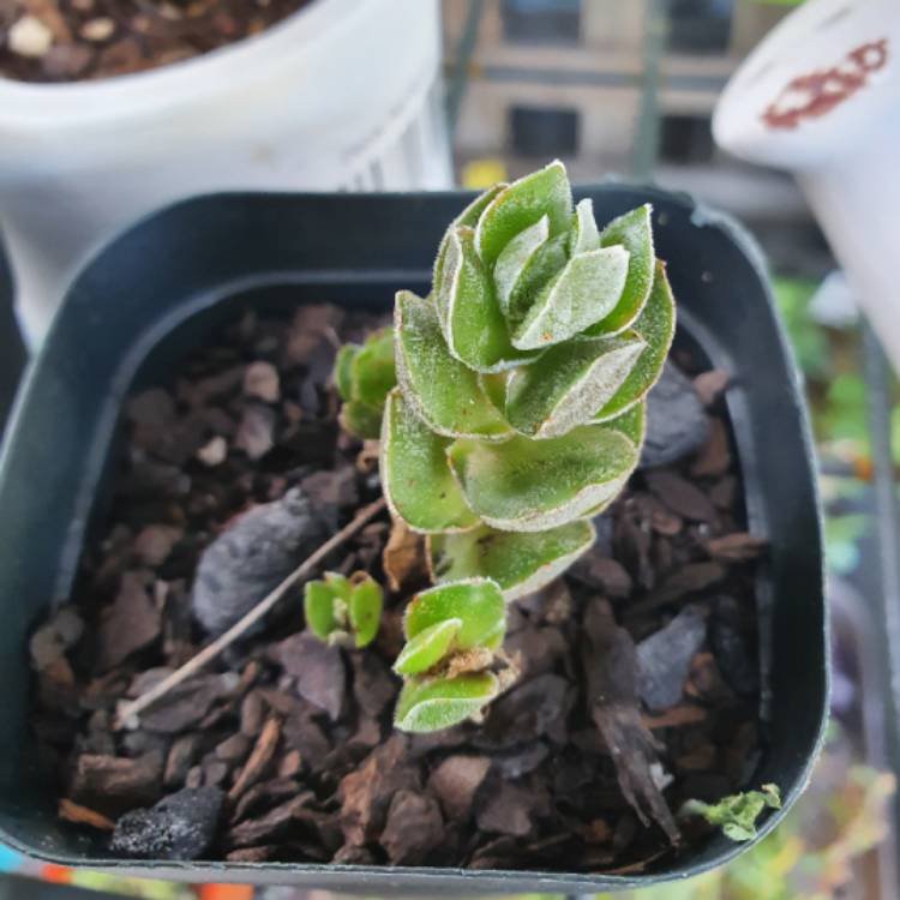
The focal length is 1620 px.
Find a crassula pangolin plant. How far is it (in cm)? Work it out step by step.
Pixel: (509, 412)
Edge pixels: (423, 729), (562, 167)
Apparent size = sqrt((562 - 423)**2 + (729 - 167)**2) = 579 px
Real size ~ 5.2 cm
Distance = focal length * real size / apparent size = 1620 * 5.2 / 579 = 14.5 cm
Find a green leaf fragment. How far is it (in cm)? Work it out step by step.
Pixel: (541, 477)
Edge pixels: (462, 486), (635, 465)
Apparent size = sqrt((635 - 462)**2 + (486 - 465)**2) = 174 px
Real size ~ 1.6 cm
Distance = focal length * real size / apparent size = 1620 * 1.6 / 174 = 14.9 cm
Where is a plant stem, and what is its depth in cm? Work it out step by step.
Pixel: (246, 619)
Edge pixels: (119, 727), (383, 502)
Apparent size = sqrt((383 - 119)**2 + (727 - 502)**2) = 347 px
Real size ~ 3.7 cm
Distance = focal length * real size / apparent size = 1620 * 3.7 / 347 = 17.3 cm
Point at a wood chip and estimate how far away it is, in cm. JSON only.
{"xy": [117, 781], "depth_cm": 16.8}
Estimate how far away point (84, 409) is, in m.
0.19
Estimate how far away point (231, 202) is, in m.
0.19
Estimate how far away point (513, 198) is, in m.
0.14
